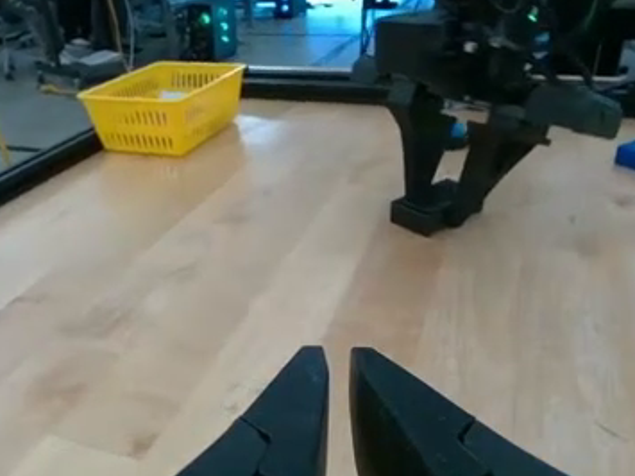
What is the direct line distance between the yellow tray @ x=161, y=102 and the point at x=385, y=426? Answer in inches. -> 18.7 in
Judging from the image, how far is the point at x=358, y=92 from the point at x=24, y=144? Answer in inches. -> 114.7 in
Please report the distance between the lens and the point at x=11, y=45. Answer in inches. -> 165.9 in
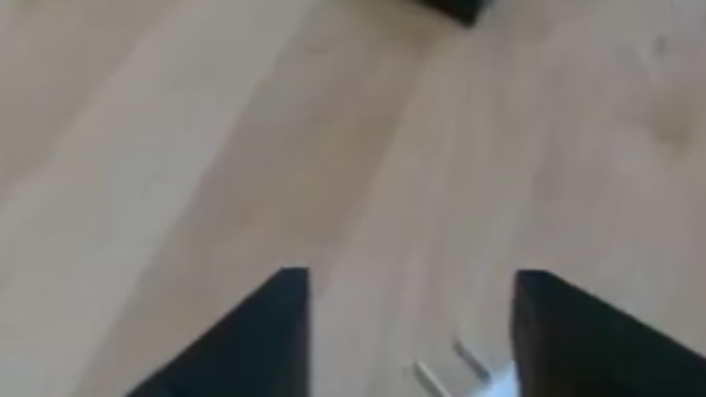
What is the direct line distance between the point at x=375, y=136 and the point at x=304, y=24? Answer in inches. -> 2.3 in
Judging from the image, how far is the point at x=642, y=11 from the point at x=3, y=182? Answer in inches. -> 9.4 in
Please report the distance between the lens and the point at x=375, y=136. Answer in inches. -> 10.6 in
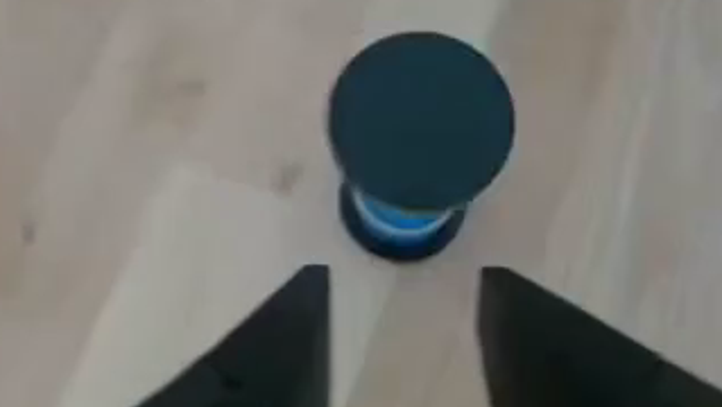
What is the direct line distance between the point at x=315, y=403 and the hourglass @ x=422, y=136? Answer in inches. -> 3.8 in
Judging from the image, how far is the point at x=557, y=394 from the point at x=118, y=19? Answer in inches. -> 9.9 in
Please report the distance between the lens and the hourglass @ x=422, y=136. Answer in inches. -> 6.9 in
